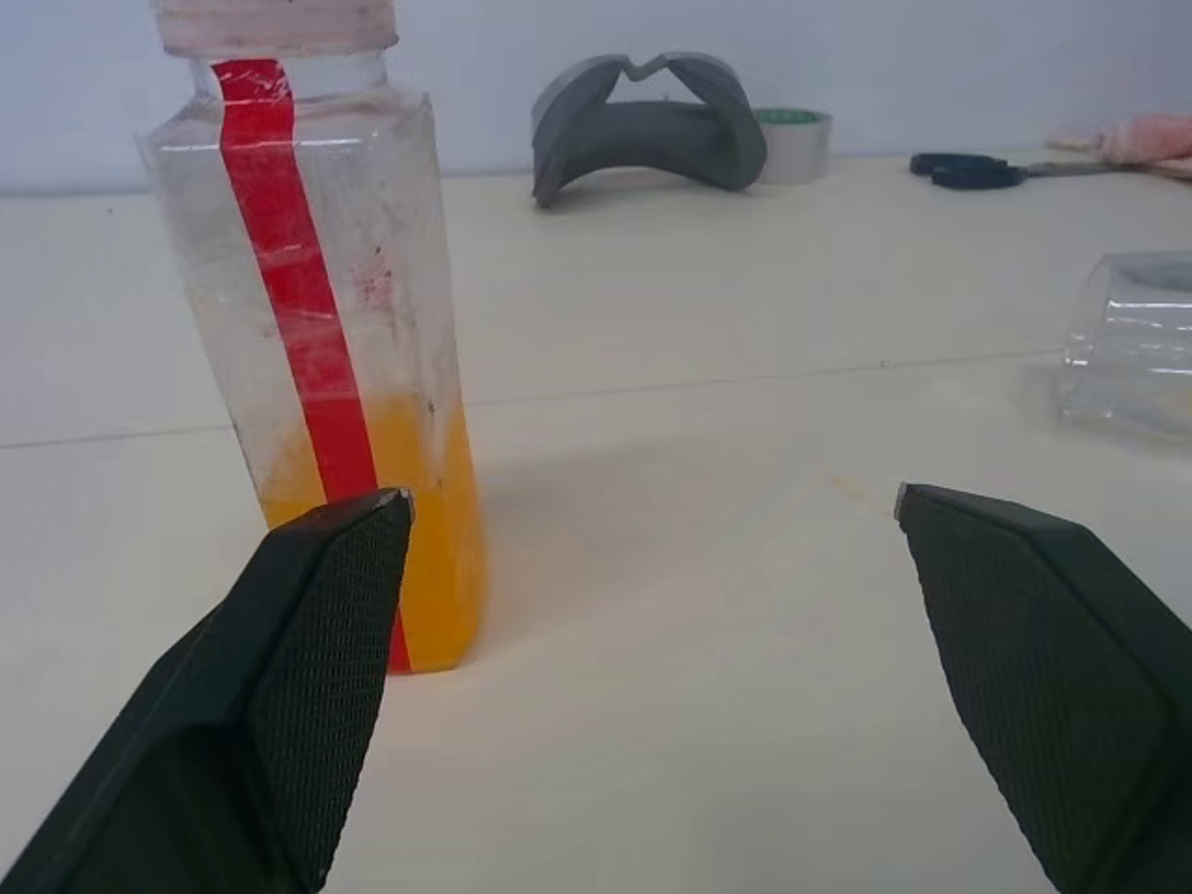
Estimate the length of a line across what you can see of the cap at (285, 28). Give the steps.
Actual span ≈ 3.8 cm
Endpoints: (159, 28), (395, 28)
Span in the image = 395 - 159 = 236 px
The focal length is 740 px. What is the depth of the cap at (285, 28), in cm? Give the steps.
Depth = focal length * actual span / span in the image = 740 * 3.8 / 236 = 11.9 cm
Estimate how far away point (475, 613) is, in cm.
19.9
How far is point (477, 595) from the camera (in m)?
0.203
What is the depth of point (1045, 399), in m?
0.297
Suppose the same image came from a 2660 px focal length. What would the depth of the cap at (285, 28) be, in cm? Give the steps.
Depth = focal length * actual span / span in the image = 2660 * 3.8 / 236 = 42.8 cm
